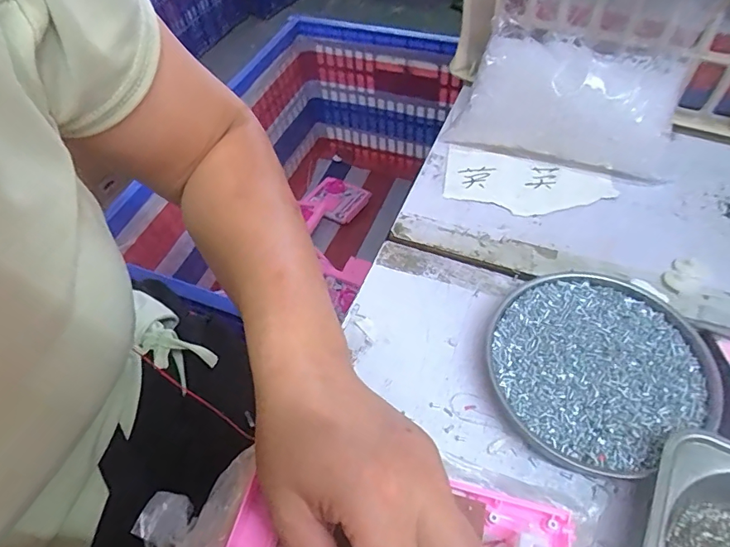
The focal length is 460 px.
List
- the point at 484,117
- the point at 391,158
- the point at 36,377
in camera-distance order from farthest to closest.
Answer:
the point at 391,158 → the point at 484,117 → the point at 36,377

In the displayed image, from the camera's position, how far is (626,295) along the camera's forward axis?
1.071 ft

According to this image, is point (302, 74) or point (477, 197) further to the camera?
point (302, 74)

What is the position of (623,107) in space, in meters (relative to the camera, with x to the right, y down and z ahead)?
(0.212, -0.137, 0.380)

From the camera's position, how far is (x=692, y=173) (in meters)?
0.414

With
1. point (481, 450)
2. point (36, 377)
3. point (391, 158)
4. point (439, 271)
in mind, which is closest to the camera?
point (36, 377)

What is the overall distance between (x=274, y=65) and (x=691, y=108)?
109.3cm

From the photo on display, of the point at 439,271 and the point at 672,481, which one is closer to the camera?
the point at 672,481

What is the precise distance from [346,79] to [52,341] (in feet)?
3.816

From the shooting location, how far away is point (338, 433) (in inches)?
7.59

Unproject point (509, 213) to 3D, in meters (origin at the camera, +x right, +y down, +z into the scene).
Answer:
(0.124, -0.051, 0.397)

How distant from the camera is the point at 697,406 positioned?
0.924ft

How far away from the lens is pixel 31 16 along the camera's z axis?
0.194 m

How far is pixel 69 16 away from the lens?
20.5 centimetres

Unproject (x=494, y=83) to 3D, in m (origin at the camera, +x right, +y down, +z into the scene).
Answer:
(0.115, -0.169, 0.411)

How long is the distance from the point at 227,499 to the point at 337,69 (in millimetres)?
1176

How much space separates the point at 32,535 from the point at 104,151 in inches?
8.87

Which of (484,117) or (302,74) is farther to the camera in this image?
(302,74)

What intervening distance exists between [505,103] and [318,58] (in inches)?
36.40

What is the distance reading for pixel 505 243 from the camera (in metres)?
0.377

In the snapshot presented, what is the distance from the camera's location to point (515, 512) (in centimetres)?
23.8

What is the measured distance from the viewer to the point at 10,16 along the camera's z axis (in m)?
0.189

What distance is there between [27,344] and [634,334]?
34.7 cm
